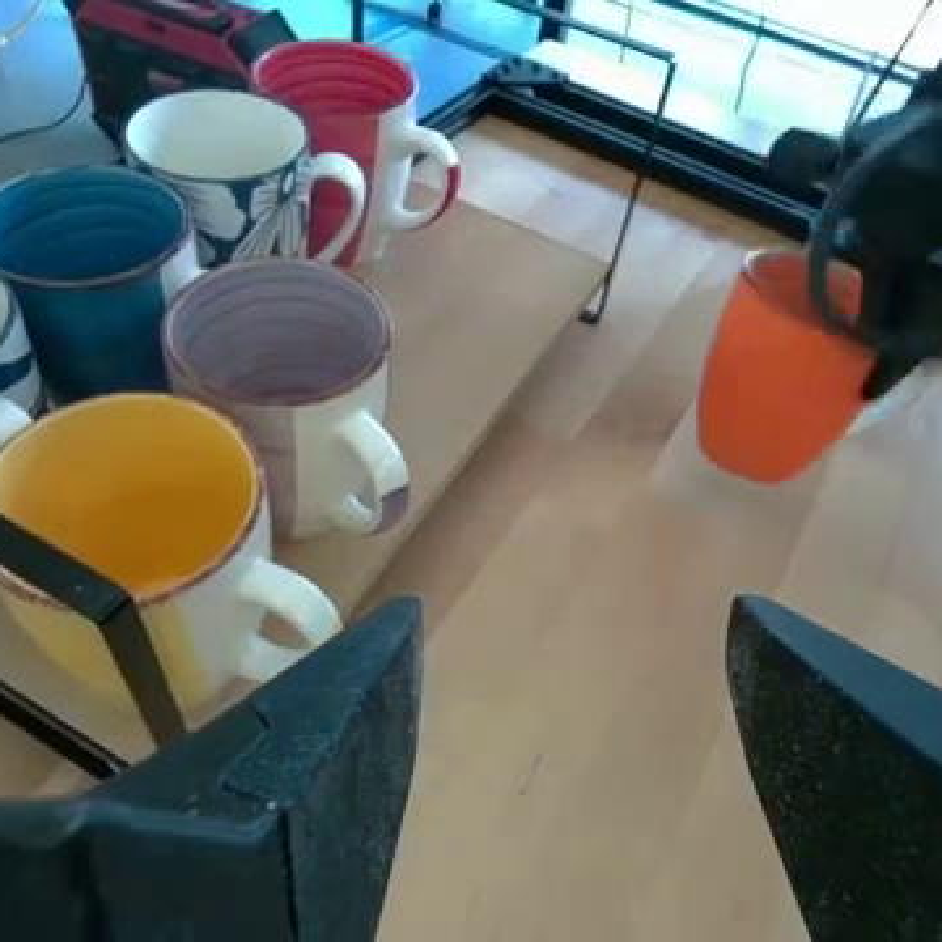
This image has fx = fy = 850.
Which direction, left or right as seen in the image, should the blue mug @ (77, 231) be nudged to get it farther from the red-lined mug @ (338, 79)?
Left.
If the two objects switched spots, which would shift left in the camera's view, the blue mug @ (77, 231) or the red-lined mug @ (338, 79)?
The red-lined mug.
In a selfie-style mirrored version of this photo, is the handle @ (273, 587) on the right side?
Yes.
Switching sharp focus from the handle to the white flowered mug @ (221, 142), should the focus distance move farther or nearer?
Farther.
Which direction, left or right, in the camera's frame, would you tell someone to slide the handle so it sits level with the gripper side to side?
Right.
Should the photographer's focus distance for the handle be set farther or nearer compared with that for the white flowered mug @ (221, 142)?
Nearer.
